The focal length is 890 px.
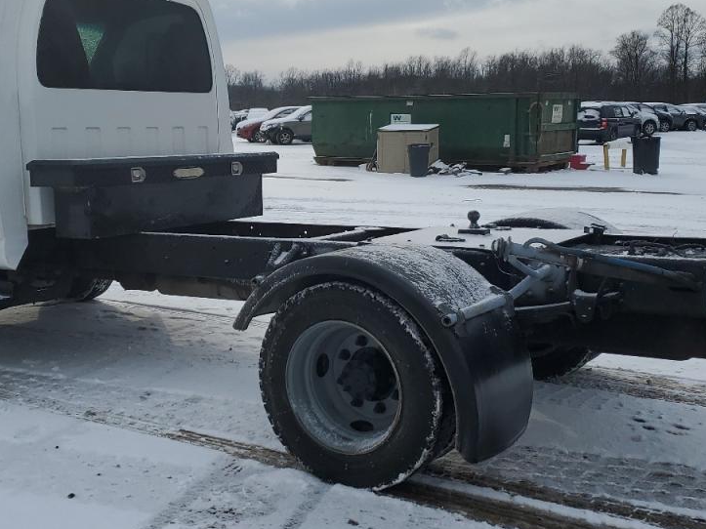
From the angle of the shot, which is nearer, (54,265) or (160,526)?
(160,526)

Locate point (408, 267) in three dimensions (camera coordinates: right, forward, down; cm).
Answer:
(21, 350, 1)

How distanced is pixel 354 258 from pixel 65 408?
2004mm

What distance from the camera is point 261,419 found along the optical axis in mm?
4516

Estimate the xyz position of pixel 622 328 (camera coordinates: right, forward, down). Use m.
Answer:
(1.08, 3.73, 0.26)

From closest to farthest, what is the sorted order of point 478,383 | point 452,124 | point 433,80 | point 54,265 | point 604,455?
point 478,383
point 604,455
point 54,265
point 452,124
point 433,80

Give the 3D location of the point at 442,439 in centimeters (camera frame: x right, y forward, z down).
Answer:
(34, 345, 66)

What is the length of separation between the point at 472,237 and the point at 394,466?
4.00 ft

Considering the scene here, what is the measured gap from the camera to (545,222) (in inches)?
187

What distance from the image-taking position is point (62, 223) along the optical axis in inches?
183

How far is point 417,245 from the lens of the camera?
3.84 meters

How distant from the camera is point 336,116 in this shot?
22268 millimetres

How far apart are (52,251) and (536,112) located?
52.2 feet

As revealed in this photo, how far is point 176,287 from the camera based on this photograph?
4980mm

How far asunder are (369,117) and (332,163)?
1747mm

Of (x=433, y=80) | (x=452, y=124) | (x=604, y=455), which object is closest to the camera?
(x=604, y=455)

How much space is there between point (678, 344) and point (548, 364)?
5.16 feet

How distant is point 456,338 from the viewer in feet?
10.8

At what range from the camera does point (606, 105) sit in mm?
39802

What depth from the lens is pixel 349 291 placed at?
358 cm

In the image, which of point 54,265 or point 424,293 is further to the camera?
point 54,265

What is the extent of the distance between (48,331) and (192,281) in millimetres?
1966

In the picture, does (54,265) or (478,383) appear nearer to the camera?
(478,383)
